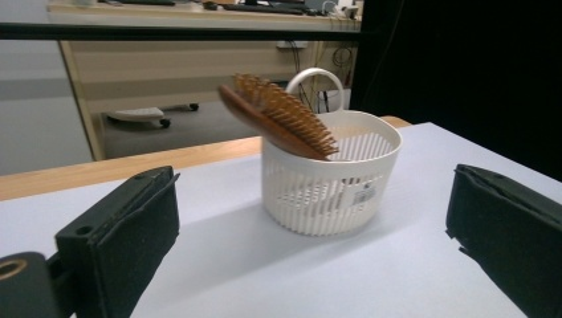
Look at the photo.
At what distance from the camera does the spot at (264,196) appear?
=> The spot at (264,196) sits about 33.5 cm away.
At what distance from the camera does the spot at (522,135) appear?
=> The spot at (522,135) sits about 116.0 cm away.
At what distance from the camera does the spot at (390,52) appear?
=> The spot at (390,52) sits about 138.1 cm away.
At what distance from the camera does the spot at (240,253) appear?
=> The spot at (240,253) sits about 28.8 cm away.
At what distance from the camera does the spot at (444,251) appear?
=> The spot at (444,251) sits about 31.4 cm away.
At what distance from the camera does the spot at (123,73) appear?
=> The spot at (123,73) sits about 123.1 cm away.
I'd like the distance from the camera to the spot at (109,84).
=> Approximately 122.5 cm.
